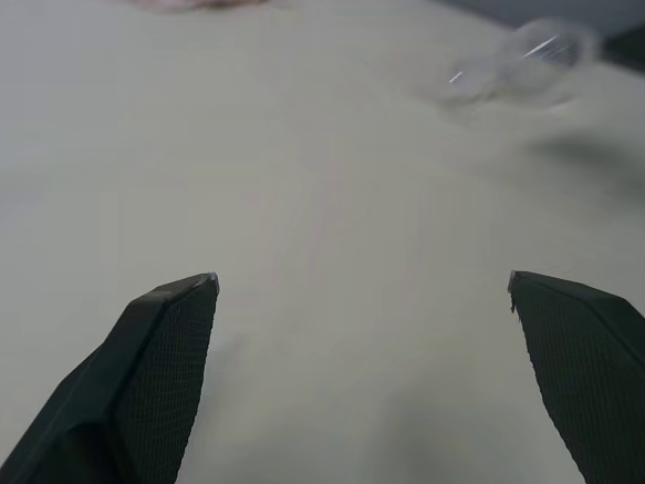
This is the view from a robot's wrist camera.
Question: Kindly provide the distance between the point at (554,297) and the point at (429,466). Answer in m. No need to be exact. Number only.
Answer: 0.06

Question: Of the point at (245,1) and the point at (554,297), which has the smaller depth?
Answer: point at (554,297)

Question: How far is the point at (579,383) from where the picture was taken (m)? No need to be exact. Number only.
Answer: 0.07

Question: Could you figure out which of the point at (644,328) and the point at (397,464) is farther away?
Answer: point at (397,464)

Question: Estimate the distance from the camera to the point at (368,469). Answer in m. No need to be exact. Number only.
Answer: 0.11

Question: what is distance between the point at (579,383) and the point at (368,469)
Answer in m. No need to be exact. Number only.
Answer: 0.06

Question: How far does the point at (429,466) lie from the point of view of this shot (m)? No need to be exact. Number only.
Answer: 0.11

